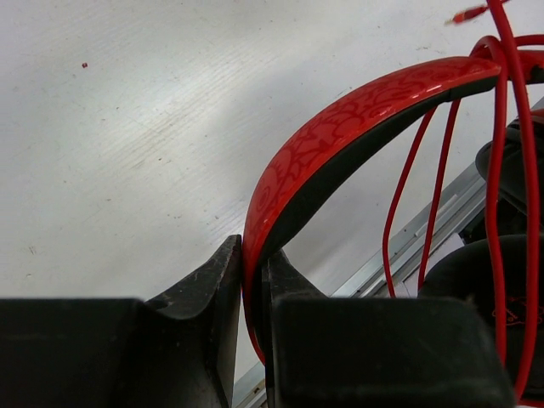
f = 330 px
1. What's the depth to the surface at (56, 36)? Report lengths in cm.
25.2 cm or so.
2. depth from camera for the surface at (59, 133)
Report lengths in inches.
I'd say 10.1 in.
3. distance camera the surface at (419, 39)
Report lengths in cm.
Around 35.4 cm.
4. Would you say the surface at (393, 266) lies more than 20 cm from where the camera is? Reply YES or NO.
YES
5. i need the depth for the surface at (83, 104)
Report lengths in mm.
Roughly 260 mm.
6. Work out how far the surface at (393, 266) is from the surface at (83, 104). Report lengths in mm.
332 mm or so.
